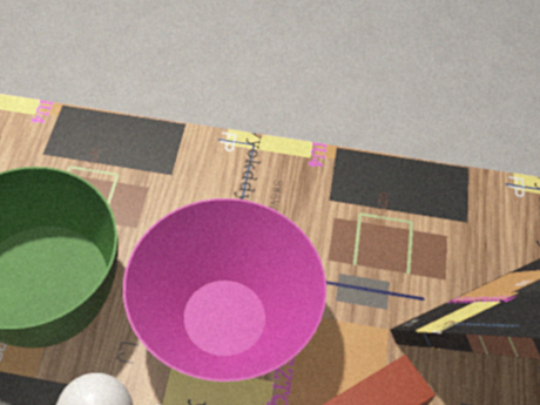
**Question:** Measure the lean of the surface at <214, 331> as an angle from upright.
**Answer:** 90°

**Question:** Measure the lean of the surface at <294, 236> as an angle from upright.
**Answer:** 32°

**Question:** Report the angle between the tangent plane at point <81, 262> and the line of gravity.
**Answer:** 90°

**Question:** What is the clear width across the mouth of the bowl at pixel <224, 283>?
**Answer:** 5.8 inches

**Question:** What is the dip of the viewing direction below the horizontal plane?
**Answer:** 57°

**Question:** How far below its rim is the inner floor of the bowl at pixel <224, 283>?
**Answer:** 2.4 inches

